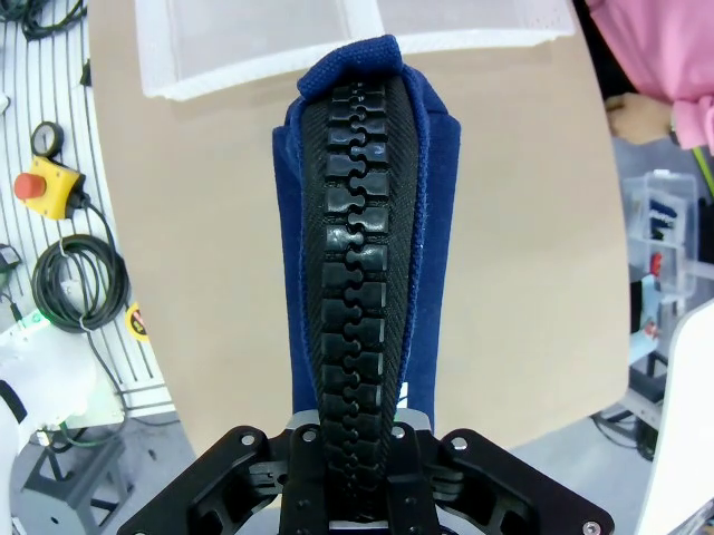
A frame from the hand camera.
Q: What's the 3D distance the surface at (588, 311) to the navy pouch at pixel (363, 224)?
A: around 48.7 cm
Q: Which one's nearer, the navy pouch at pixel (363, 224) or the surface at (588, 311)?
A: the navy pouch at pixel (363, 224)
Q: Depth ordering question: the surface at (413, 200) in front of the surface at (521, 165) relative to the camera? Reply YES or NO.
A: YES
